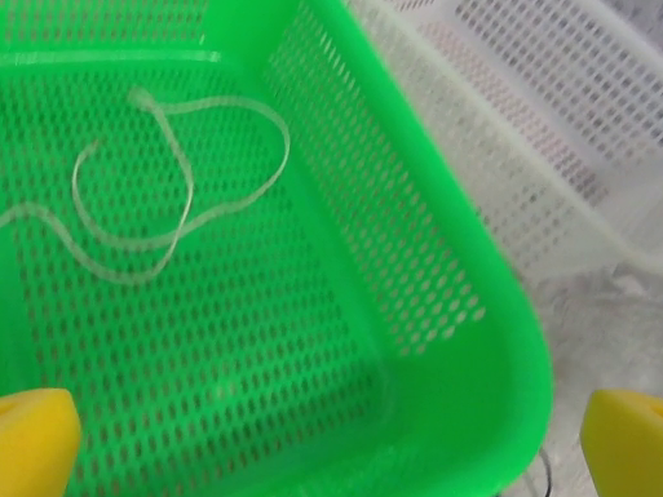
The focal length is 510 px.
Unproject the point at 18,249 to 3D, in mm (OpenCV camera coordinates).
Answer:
(-169, 1, 269)

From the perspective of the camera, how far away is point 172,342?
0.276 metres

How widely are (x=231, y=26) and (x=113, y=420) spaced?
28.4 cm

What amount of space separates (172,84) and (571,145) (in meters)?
0.385

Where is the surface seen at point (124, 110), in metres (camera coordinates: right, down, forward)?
(-0.141, -0.094, 0.337)

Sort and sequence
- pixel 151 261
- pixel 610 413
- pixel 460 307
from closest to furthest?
pixel 610 413, pixel 460 307, pixel 151 261

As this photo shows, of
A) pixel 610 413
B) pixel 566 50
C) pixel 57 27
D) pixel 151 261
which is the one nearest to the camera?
pixel 610 413

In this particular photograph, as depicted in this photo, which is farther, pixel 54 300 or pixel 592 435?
pixel 54 300

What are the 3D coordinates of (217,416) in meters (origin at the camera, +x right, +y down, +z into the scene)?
(-0.060, 0.088, 0.267)

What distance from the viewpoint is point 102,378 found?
254 millimetres

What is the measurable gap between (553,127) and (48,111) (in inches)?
17.83

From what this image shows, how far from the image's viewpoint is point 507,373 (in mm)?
242

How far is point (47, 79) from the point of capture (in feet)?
1.077

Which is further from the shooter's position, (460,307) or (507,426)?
(460,307)

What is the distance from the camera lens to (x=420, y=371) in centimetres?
29.5

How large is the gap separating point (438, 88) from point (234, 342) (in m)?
0.214

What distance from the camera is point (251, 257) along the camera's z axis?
12.50 inches

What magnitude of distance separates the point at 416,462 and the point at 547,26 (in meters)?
0.451

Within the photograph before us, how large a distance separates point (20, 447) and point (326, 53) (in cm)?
30.0

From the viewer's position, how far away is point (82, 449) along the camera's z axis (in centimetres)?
23.7

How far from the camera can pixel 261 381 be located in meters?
0.284

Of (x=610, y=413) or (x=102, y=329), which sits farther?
(x=102, y=329)

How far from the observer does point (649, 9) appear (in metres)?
0.611
